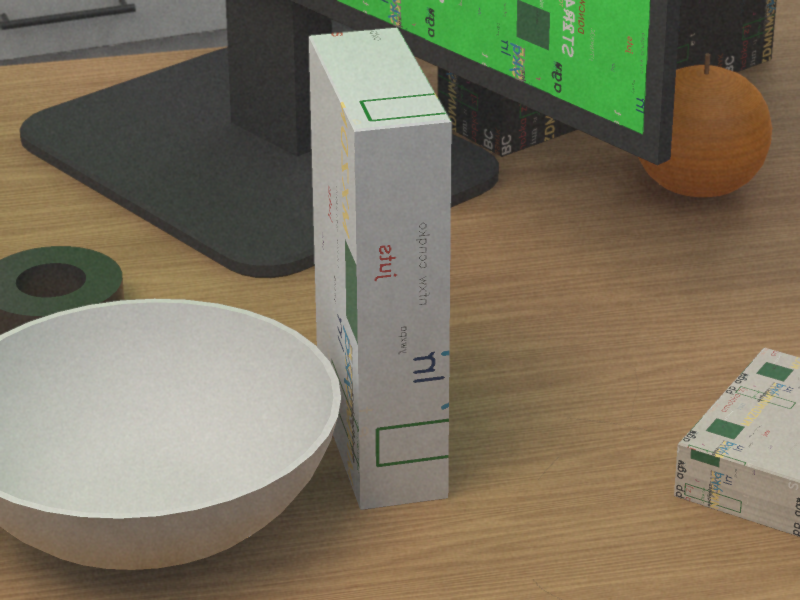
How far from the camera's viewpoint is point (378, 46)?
87.8 cm

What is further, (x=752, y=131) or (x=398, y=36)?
(x=752, y=131)

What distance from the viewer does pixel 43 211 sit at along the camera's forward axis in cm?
112.2

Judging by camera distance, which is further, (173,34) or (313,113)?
(173,34)

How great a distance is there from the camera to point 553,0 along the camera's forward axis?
0.95m

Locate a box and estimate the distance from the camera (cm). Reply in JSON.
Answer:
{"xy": [383, 261], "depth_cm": 84.3}

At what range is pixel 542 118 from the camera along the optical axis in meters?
1.18

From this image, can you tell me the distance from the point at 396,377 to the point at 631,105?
16.2 centimetres

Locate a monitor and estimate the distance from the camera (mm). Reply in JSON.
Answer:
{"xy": [256, 123], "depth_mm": 1170}

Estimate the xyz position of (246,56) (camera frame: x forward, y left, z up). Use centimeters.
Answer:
(115.6, 7.9, 12.6)

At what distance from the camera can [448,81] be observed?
3.901ft

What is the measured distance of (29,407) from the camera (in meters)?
0.92

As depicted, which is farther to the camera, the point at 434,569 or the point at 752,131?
the point at 752,131

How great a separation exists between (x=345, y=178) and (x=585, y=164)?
343 millimetres

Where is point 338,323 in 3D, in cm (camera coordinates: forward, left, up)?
(89.8, 2.5, -0.9)

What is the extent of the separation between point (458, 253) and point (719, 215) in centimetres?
13.6

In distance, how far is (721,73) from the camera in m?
1.11

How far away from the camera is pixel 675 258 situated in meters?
1.08

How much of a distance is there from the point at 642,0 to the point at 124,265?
0.30 meters
